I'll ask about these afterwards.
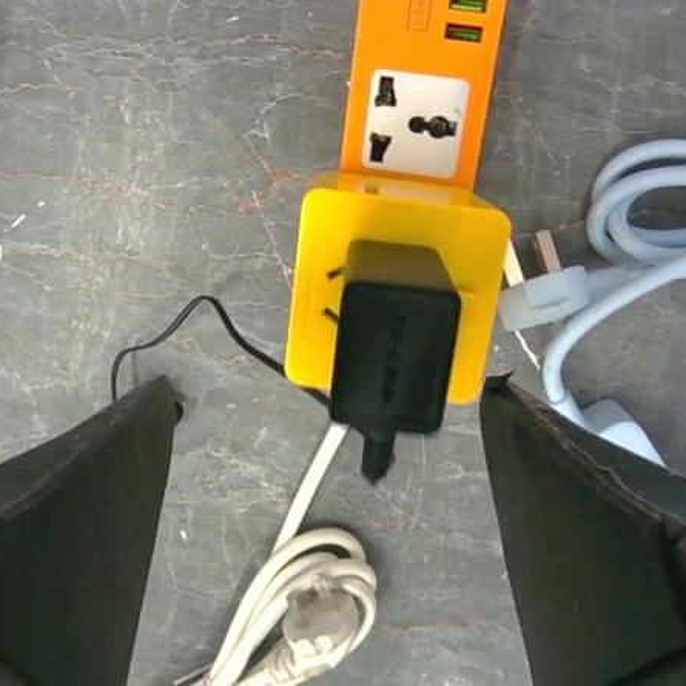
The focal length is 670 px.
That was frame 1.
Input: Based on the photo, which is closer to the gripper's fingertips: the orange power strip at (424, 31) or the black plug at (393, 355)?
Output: the black plug
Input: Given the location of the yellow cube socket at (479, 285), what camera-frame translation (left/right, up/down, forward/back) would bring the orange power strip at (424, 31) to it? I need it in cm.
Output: 1.1 cm right, 8.8 cm down and 3.5 cm back
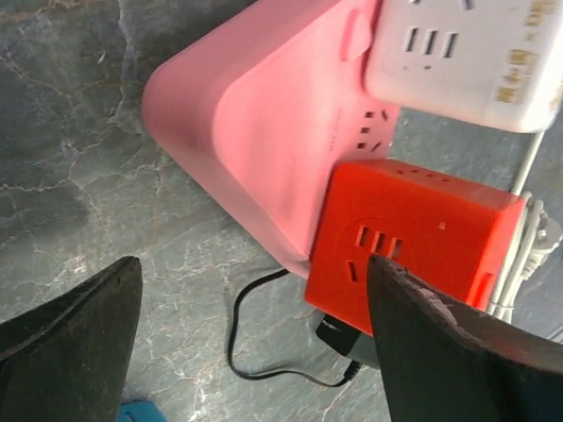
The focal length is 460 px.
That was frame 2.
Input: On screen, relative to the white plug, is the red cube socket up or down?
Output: down
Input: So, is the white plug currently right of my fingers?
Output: yes
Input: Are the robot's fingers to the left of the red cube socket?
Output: yes
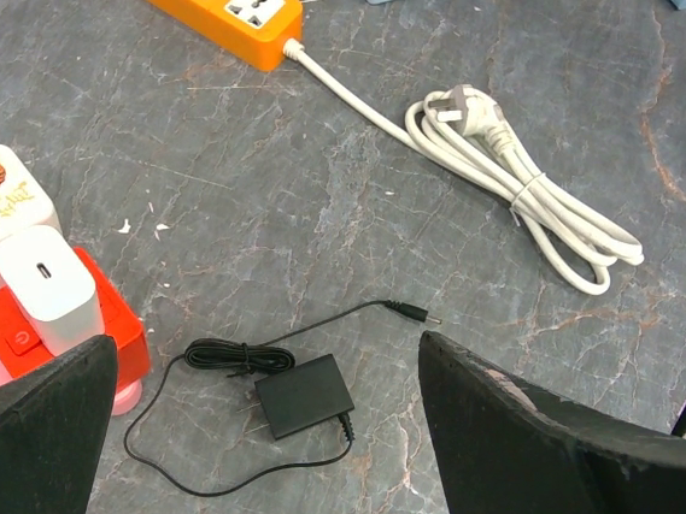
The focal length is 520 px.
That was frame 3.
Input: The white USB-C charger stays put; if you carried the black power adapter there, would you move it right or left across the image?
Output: left
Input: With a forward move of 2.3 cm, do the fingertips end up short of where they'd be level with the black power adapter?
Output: yes
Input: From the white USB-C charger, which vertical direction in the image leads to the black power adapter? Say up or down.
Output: down
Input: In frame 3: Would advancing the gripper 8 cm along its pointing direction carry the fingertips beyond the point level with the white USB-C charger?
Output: yes
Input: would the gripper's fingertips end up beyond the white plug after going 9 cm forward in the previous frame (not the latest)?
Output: yes
